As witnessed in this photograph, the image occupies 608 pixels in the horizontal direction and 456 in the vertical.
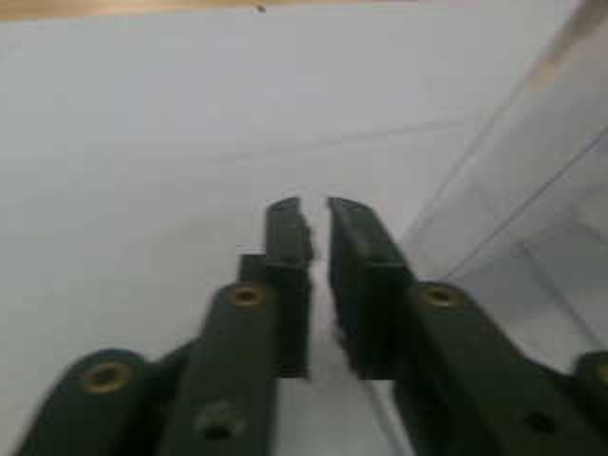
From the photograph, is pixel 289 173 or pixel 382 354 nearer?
pixel 382 354

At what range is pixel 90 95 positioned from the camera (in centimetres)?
15.4

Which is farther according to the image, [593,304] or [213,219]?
[593,304]

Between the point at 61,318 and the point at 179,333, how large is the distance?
0.104 ft

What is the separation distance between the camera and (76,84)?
0.16m

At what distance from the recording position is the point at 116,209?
0.421 ft

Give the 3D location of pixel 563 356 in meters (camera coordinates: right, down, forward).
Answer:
(0.083, 0.041, 0.138)

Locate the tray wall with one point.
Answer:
[557, 171]

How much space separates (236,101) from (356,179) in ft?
0.20

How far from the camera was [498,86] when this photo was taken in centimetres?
23.9

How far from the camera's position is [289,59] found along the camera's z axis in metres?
0.20

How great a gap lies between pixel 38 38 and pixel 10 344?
0.13 metres

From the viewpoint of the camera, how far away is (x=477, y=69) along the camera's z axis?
0.24m

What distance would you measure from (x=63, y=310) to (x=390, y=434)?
0.09m

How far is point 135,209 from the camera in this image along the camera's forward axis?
130mm

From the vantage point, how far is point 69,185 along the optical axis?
0.424 ft

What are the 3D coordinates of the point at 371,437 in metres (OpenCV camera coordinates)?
(0.017, 0.055, 0.109)

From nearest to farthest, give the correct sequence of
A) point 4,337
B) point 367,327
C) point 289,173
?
point 367,327, point 4,337, point 289,173
